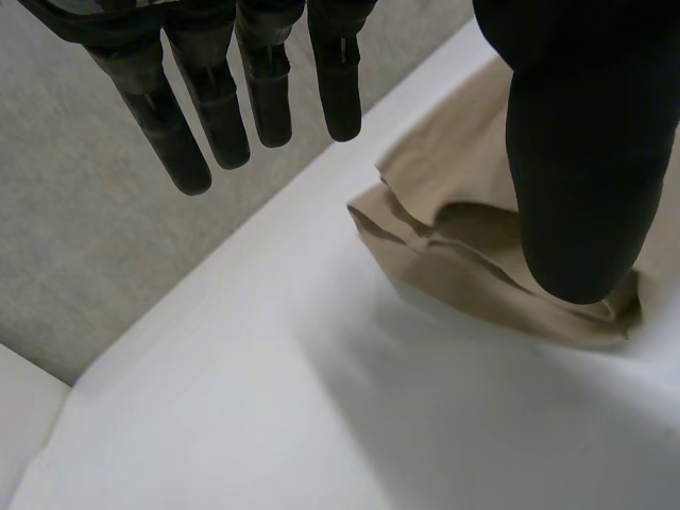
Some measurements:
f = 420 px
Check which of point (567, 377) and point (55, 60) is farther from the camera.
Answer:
Point (55, 60)
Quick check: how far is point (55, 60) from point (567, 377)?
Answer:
62.1 cm
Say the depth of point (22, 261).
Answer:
54.7 cm
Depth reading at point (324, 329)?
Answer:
26.5 cm
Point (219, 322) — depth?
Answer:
39.1 cm
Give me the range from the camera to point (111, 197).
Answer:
56.1 cm
